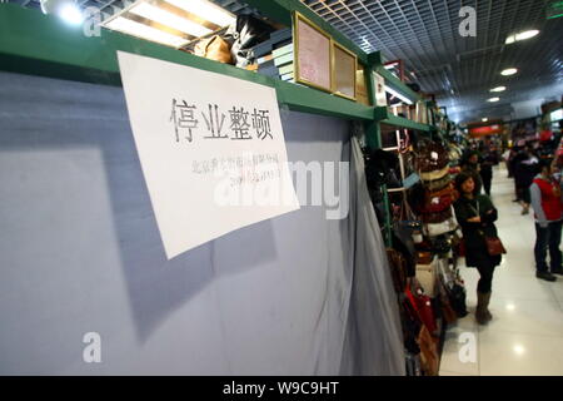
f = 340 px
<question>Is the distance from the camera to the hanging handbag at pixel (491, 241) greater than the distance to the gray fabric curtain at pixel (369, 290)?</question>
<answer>yep</answer>
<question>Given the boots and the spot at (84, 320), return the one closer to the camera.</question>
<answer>the spot at (84, 320)</answer>
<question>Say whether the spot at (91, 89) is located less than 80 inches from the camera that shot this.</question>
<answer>yep</answer>
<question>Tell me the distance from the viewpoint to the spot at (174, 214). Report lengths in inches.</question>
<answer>40.4 inches</answer>
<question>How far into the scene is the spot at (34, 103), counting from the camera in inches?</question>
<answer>37.5 inches</answer>
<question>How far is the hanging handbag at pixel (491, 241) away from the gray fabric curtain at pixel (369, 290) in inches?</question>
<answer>81.5 inches</answer>
